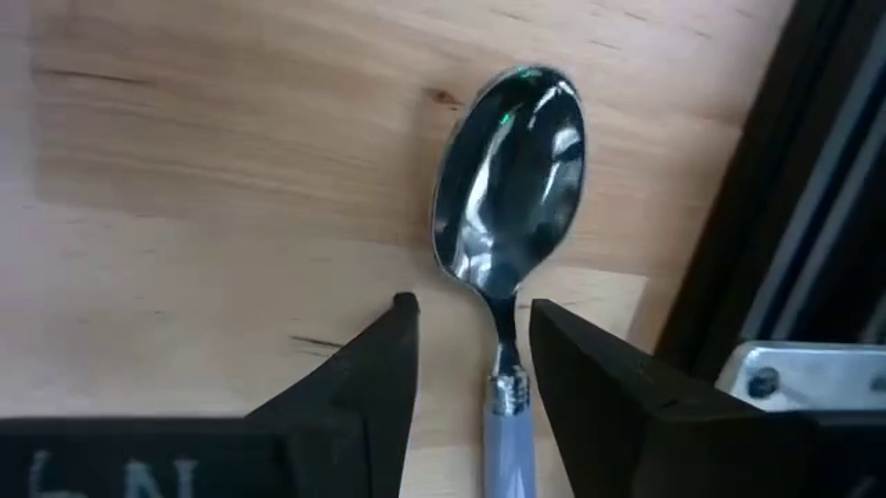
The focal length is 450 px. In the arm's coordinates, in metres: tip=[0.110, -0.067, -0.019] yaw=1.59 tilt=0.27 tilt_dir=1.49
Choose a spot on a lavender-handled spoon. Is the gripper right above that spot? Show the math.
Lavender-handled spoon: at (505, 208)
Where the gripper would land: (484, 321)
Error right in the picture ≈ 0.001 m
Error up in the picture ≈ 0.031 m
Picture right, in the arm's axes = (cos(yaw), sin(yaw)) = (cos(1.59), sin(1.59)) = (-0.019, 1.000)
Picture up, in the arm's axes = (-sin(yaw), cos(yaw)) = (-1.000, -0.019)
Move = error right · picture right + error up · picture up = 0.001 · (-0.019, 1.000) + 0.031 · (-1.000, -0.019) = (-0.031, 0.000) m
New position = tip + move = (0.110, -0.067) + (-0.031, 0.000) = (0.079, -0.067) m
Distance to move = √((-0.031)² + 0.000²) = 0.031 m
Lined up (within 0.02 m)? 0.031 ≥ 0.02, so no
